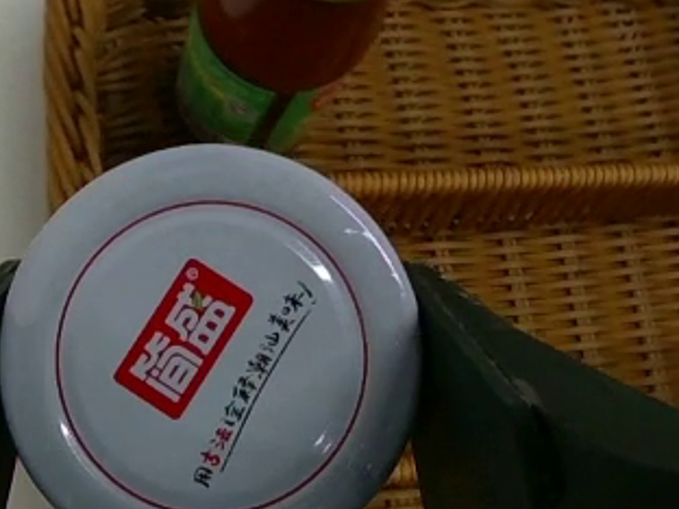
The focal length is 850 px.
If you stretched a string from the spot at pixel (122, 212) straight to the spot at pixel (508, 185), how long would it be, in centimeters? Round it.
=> 18
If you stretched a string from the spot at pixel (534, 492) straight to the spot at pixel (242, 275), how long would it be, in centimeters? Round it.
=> 5
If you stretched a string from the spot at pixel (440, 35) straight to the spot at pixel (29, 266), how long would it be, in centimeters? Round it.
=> 26
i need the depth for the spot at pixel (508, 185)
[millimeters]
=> 277
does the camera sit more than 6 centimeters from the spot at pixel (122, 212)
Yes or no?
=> Yes.
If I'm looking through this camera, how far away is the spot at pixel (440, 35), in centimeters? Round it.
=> 34
